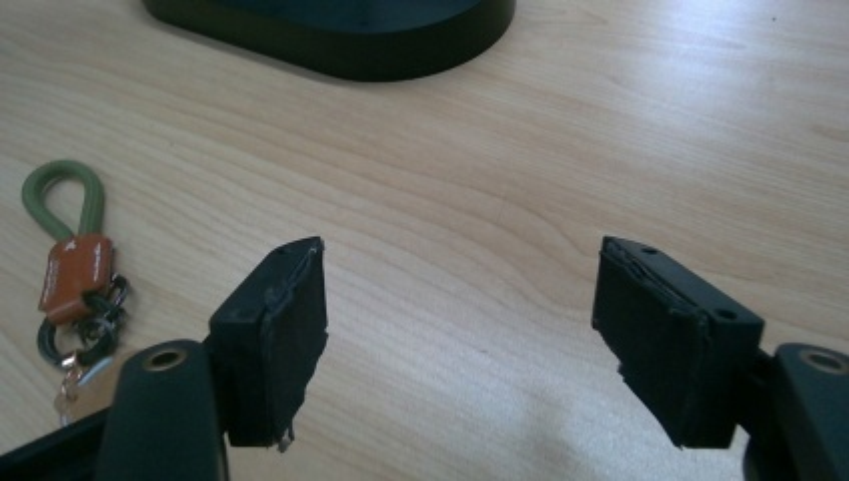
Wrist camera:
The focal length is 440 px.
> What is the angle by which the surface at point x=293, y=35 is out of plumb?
4°
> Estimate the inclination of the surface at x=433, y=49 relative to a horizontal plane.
87°
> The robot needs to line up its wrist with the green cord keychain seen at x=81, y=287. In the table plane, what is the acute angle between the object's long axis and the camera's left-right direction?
57°
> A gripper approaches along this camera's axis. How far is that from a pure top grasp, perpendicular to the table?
34°
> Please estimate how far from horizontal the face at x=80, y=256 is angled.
11°
